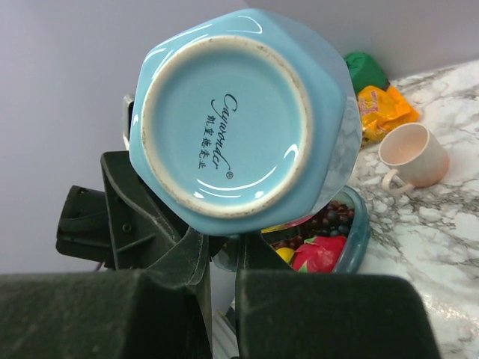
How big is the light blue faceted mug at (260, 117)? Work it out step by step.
True span: about 6.1 cm
Edges: (129, 141), (355, 101)
Span in pixels = sqrt((355 - 129)^2 + (141 - 101)^2) = 230 px
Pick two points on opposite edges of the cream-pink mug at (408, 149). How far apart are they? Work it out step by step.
True span: about 11.4 cm
Edges: (402, 126), (419, 187)
Span in pixels = sqrt((419 - 402)^2 + (187 - 126)^2) = 63 px
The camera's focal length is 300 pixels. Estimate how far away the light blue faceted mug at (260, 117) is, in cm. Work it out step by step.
Depth = focal length * true span / span in pixels = 300 * 6.1 / 230 = 8.0 cm
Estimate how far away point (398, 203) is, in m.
0.55
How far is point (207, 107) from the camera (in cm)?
7.3
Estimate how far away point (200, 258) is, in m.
0.09
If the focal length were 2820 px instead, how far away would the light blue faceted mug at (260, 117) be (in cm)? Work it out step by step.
Depth = focal length * true span / span in pixels = 2820 * 6.1 / 230 = 74.8 cm
